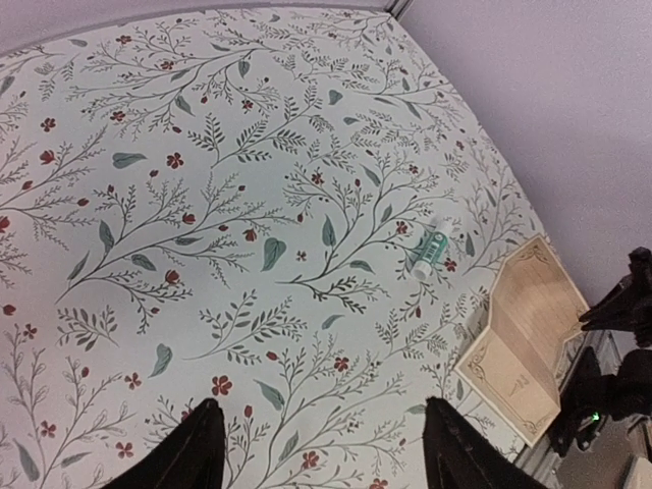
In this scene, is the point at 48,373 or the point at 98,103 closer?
the point at 48,373

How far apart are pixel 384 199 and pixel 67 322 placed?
329mm

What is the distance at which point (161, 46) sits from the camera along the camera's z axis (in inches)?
13.20

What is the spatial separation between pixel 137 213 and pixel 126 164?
0.051 meters

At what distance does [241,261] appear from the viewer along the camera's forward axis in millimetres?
288

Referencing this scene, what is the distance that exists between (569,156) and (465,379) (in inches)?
16.75

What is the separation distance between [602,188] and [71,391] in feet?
2.413

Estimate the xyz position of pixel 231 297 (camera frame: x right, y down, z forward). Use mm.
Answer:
(-74, 47, 273)

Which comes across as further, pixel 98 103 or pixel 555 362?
pixel 555 362

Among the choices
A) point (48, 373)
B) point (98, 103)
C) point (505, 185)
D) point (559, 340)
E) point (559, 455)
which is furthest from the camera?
point (505, 185)

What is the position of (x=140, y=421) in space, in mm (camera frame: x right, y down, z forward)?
(-135, 133, 208)

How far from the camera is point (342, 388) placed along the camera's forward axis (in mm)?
281

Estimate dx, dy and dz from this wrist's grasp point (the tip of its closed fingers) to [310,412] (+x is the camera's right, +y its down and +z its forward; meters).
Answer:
(-0.011, 0.090, 0.169)

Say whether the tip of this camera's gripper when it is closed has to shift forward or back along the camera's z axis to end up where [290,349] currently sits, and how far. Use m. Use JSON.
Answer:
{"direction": "forward", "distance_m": 0.183}

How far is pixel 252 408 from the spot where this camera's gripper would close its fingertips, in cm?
18.0

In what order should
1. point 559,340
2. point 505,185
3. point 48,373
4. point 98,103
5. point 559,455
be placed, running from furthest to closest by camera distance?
point 505,185
point 559,340
point 559,455
point 98,103
point 48,373

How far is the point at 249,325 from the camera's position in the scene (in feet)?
0.886

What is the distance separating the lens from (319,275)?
31.3 cm

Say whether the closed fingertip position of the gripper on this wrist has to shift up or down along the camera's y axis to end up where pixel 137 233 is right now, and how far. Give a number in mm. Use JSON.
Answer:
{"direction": "up", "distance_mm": 57}

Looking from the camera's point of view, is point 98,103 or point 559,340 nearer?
point 98,103

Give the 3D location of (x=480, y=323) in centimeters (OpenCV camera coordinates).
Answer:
(18.4, 9.8, 37.2)

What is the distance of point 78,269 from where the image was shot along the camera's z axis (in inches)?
8.96

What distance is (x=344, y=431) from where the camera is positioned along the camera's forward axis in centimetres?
26.6

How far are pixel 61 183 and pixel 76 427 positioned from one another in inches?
7.89

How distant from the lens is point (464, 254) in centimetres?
40.0

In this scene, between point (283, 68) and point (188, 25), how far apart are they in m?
0.140

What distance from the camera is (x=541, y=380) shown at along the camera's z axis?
13.98 inches
